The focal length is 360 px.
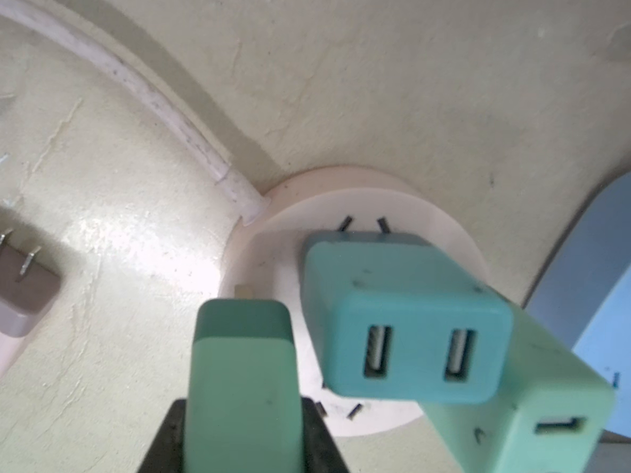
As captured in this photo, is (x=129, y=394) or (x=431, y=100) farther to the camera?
(x=129, y=394)

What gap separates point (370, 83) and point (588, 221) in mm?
98

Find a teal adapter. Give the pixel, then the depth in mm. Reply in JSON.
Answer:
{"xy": [405, 315], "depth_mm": 85}

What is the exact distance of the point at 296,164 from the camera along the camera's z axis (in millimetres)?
141

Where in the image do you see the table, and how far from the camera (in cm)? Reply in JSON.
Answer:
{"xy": [399, 45], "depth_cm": 13.3}

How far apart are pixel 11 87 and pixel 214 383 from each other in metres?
0.13

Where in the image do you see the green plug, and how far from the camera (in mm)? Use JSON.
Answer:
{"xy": [242, 365], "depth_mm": 83}

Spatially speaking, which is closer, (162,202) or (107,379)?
(162,202)

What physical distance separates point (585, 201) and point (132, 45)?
18.4 centimetres

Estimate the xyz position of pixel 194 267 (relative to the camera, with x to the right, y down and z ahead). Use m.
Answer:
(-0.054, 0.013, 0.152)

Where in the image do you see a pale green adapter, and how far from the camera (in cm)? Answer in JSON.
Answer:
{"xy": [522, 420], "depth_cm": 9.9}

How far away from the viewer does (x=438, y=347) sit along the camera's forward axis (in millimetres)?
88

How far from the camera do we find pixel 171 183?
0.14 metres

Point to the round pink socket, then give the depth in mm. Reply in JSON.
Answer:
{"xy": [316, 194], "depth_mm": 119}

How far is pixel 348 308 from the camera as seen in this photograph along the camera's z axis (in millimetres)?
82

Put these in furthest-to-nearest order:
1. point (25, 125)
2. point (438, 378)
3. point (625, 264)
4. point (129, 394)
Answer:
point (129, 394)
point (625, 264)
point (25, 125)
point (438, 378)

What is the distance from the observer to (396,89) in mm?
138

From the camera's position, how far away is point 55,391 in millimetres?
164

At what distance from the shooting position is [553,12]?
138 mm

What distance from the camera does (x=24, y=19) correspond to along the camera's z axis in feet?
0.33

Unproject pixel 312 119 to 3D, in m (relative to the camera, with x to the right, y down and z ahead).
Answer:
(-0.002, -0.041, 0.136)

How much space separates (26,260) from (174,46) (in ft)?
0.32
